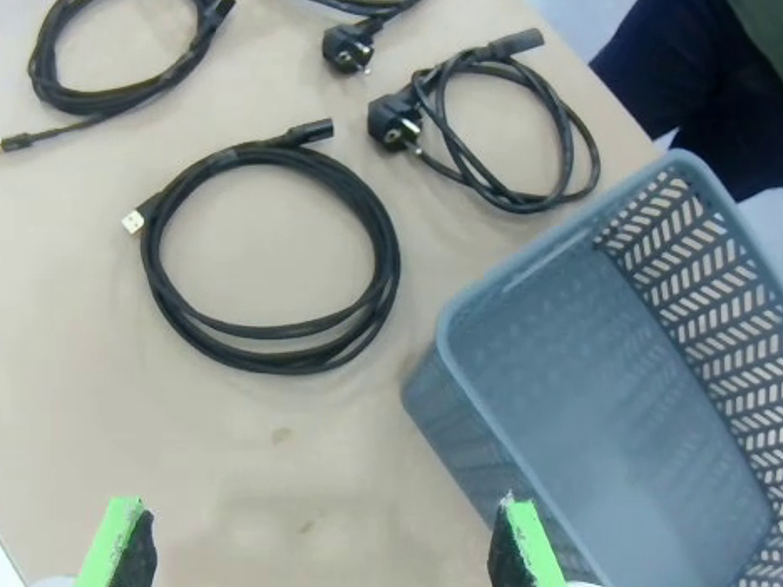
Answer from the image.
Give your best guess for how wide the plug at (x=394, y=114) is. Answer: 0.037m
How far is the plug at (x=394, y=114) from where the picture was taken? Answer: 0.403m
